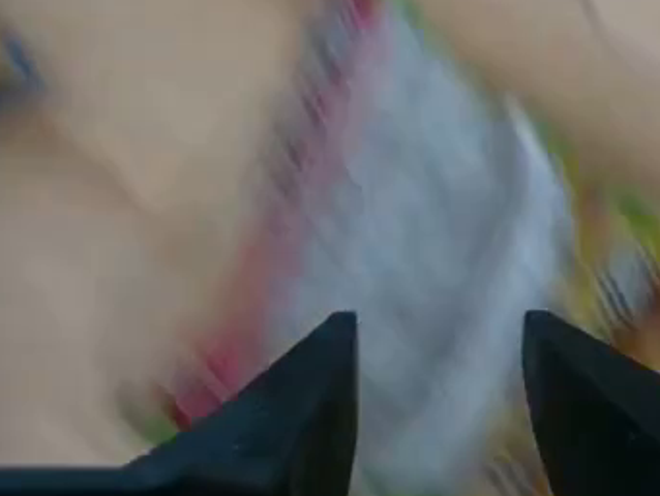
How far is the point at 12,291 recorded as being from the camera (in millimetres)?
288

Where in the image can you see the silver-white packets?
(432, 243)

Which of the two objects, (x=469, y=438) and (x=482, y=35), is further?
(x=482, y=35)

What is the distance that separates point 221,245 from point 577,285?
0.154 m

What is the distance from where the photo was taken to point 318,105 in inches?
11.45

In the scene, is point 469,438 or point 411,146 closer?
point 469,438

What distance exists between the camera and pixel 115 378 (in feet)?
0.899

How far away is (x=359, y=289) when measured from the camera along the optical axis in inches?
10.60

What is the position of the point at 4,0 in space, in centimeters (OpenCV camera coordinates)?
(-16.1, -12.3, 32.3)

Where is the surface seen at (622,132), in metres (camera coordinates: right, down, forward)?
(0.132, -0.052, 0.270)

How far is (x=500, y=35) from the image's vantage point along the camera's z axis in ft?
0.945

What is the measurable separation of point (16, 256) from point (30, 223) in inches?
0.61

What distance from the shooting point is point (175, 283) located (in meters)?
0.280

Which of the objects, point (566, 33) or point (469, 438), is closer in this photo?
point (469, 438)

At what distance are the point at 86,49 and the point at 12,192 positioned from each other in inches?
3.02

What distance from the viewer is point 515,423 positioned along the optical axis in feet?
0.809

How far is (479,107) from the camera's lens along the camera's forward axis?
28.1cm

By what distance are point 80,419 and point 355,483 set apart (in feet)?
0.383
